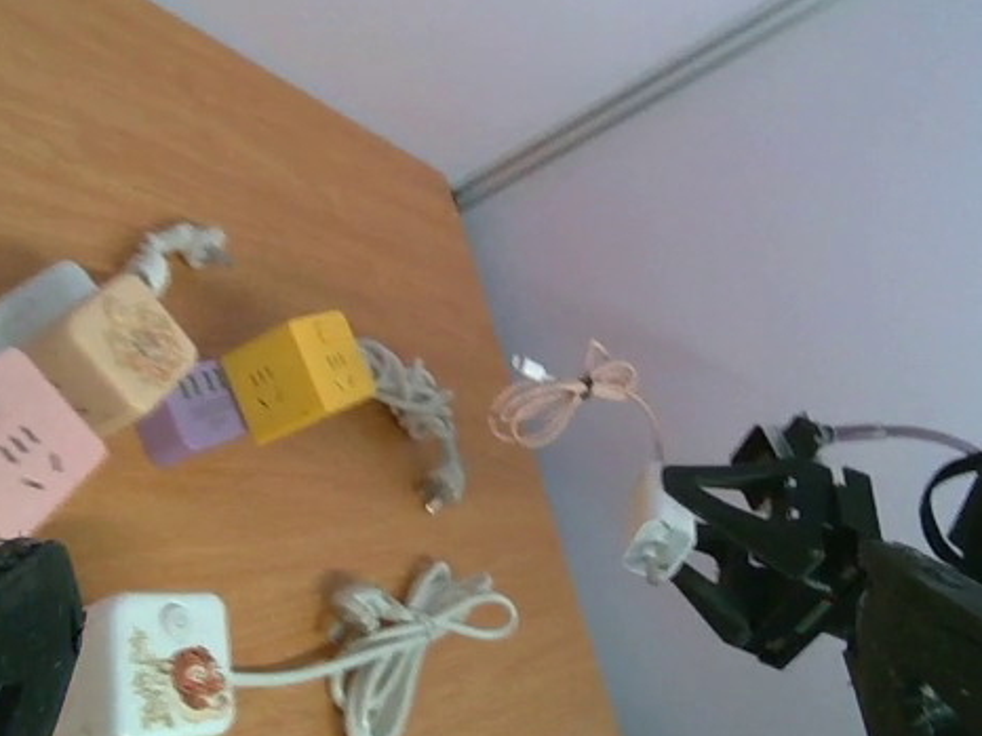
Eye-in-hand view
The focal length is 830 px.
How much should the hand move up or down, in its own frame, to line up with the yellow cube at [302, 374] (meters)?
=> Down by 0.176 m
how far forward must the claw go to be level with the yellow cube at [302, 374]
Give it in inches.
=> About 13.2 in
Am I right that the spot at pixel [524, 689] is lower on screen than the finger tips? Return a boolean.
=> True
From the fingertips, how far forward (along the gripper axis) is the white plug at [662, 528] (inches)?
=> About 9.8 in
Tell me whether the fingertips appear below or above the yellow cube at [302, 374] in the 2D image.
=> Below
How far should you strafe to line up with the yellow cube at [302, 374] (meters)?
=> Left by 0.092 m
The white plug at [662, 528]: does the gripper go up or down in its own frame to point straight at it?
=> Down
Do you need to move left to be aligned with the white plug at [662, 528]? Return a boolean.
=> False
